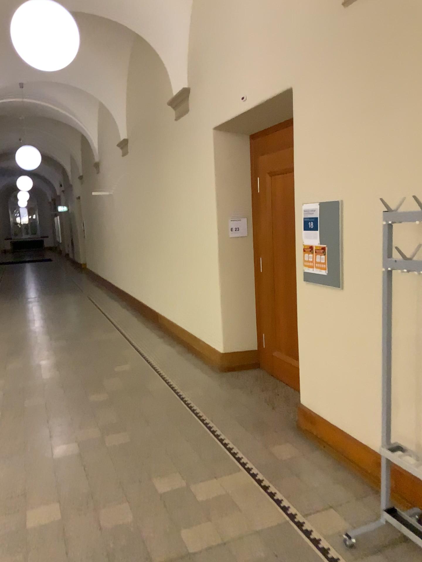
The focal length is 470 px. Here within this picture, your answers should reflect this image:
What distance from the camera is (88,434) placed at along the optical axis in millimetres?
3848

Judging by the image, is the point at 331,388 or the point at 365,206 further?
the point at 331,388

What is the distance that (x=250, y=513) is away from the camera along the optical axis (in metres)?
2.75

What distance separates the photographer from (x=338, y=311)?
3223 millimetres

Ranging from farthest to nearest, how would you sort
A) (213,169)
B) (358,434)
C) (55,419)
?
(213,169) → (55,419) → (358,434)

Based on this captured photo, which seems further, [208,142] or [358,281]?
[208,142]

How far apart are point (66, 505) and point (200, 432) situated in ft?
4.03

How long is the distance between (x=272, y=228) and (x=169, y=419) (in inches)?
83.6

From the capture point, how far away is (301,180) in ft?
11.1

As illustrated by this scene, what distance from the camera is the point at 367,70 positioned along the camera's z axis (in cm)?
272

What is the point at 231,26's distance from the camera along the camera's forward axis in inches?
174

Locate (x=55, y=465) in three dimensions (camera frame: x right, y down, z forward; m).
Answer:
(-1.12, 1.38, 3.37)

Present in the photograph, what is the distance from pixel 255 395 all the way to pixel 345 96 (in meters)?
2.86

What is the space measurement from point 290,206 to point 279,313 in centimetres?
112

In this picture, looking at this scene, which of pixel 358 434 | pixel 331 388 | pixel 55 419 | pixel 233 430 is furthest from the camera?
pixel 55 419

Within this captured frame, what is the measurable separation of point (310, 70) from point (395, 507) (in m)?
2.86

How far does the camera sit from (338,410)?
3314 mm

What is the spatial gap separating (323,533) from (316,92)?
275cm

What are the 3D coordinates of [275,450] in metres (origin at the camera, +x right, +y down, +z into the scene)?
(0.48, 1.31, 3.47)

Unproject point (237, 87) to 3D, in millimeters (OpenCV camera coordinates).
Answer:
(252, -1728, 4301)

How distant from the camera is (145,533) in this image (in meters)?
2.62

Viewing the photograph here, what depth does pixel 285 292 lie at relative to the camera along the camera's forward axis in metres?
4.64

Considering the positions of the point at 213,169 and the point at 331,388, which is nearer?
the point at 331,388
